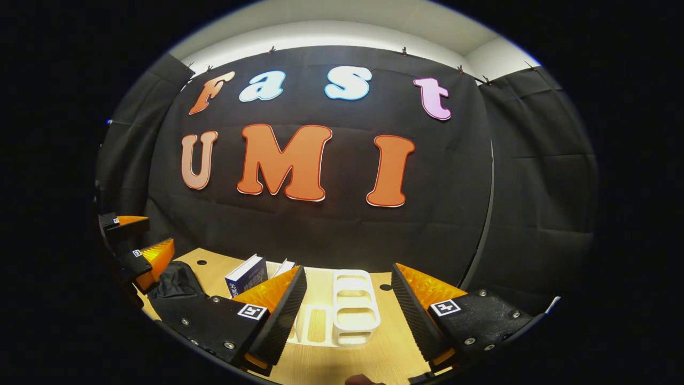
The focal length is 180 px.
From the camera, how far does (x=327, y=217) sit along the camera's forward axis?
0.645 metres

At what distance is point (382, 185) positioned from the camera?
627 mm

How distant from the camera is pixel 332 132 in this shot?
0.594m

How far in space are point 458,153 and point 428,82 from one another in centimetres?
44.0

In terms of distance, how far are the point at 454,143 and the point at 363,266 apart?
0.745 metres

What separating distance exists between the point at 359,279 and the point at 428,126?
0.702 m

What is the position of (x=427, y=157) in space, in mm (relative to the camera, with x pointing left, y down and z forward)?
(-341, -183, 626)

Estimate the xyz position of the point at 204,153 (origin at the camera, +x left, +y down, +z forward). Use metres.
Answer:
(0.641, -0.231, 0.579)

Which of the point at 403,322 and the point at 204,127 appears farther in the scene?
the point at 204,127

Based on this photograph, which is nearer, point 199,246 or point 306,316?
point 306,316

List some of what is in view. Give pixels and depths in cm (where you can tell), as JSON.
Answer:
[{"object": "bookshelf", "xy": [352, 307], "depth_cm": 30.8}, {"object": "dark blue book", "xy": [249, 276], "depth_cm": 31.9}, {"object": "schoolbag", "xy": [173, 283]}, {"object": "bench", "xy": [385, 331]}]

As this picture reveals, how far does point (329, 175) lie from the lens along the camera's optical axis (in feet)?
2.028

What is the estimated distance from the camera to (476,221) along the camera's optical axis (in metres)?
0.672

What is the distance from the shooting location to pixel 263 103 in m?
0.569

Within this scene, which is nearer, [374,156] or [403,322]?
[403,322]

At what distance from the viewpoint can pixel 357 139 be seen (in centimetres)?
60.3

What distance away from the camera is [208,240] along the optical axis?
2.128 feet

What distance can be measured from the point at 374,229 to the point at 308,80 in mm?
765
